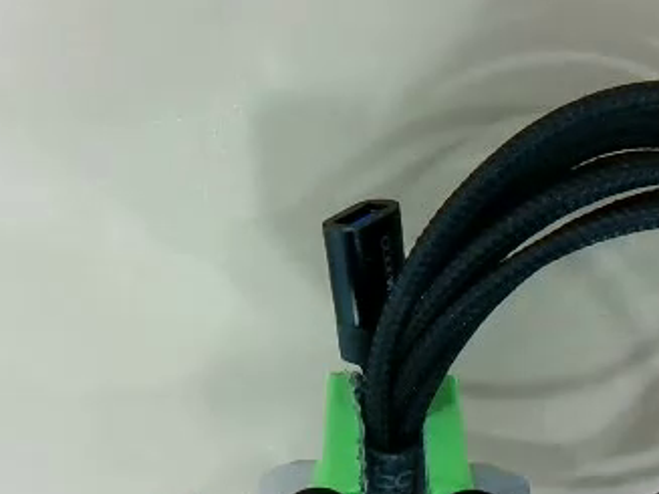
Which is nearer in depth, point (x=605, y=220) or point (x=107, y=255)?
point (x=605, y=220)

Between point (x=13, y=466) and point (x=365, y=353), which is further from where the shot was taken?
point (x=13, y=466)

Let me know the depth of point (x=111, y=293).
177 mm

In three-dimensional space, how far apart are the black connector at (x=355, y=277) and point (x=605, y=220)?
46 mm

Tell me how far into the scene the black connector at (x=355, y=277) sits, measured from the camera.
133 mm

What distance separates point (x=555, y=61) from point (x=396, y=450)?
81 mm

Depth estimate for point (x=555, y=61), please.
136 mm

